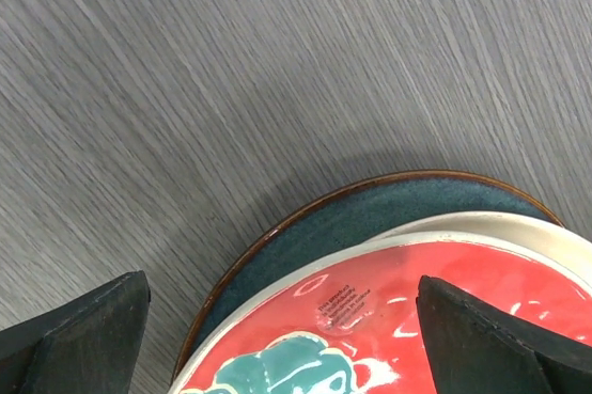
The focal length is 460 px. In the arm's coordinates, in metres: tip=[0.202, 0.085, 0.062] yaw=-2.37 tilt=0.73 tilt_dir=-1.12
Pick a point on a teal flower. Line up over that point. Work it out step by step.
Teal flower: pixel (330, 387)
Spot straight below the gripper: (267, 271)
Error right in the picture ≈ 0.025 m
Error up in the picture ≈ -0.048 m
Picture right, in the arm's axes = (cos(yaw), sin(yaw)) = (cos(-2.37), sin(-2.37)) = (-0.717, -0.697)
Picture up, in the arm's axes = (-sin(yaw), cos(yaw)) = (0.697, -0.717)
Move = error right × picture right + error up × picture up = 0.025 × (-0.717, -0.697) + (-0.048) × (0.697, -0.717) = (-0.051, 0.017) m
Target = tip + move = (0.202, 0.085) + (-0.051, 0.017) = (0.151, 0.102) m
Distance to move = √((-0.051)² + 0.017²) = 0.054 m
Lined up before the move (within 0.02 m)? 0.054 ≥ 0.02, so no
